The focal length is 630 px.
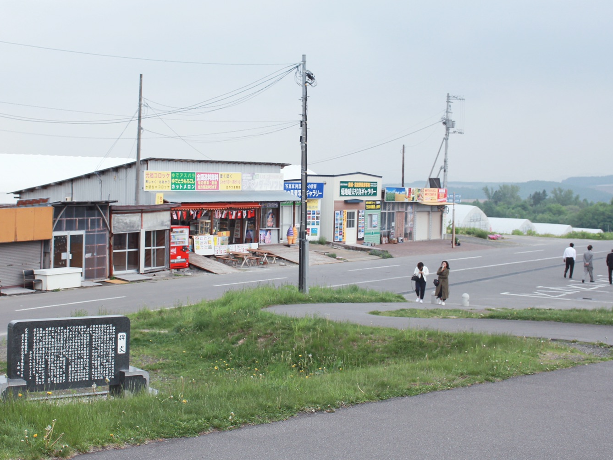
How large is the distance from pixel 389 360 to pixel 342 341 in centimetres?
132

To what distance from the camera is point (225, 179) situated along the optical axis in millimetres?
38400

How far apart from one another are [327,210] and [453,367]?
3636 centimetres

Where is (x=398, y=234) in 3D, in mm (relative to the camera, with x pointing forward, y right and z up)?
(52517, 7659, -325)

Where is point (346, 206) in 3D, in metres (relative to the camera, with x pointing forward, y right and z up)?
(46.89, 2.96, 1.76)

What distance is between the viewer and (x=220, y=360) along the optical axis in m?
13.6

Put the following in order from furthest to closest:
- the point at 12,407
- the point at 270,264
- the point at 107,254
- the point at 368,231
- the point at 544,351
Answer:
the point at 368,231, the point at 270,264, the point at 107,254, the point at 544,351, the point at 12,407

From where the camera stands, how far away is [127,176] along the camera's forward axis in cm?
3523

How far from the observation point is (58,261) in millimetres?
27614

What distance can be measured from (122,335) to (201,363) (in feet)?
15.3

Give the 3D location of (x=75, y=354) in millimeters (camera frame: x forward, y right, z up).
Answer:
(8595, -3151, -1697)

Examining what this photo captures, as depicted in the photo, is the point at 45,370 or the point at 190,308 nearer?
the point at 45,370

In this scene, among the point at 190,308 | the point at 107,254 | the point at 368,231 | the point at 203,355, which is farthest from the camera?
the point at 368,231

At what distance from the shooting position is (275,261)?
123ft

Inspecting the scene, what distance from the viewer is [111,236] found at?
96.9ft

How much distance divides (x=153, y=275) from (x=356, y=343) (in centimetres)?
1955

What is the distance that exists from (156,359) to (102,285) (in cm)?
1501

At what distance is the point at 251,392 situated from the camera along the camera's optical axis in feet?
27.4

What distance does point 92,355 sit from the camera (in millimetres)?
8678

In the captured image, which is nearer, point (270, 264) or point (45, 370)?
point (45, 370)

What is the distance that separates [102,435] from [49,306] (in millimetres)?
17004

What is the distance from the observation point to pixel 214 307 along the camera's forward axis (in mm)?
17857

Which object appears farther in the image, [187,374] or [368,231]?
[368,231]
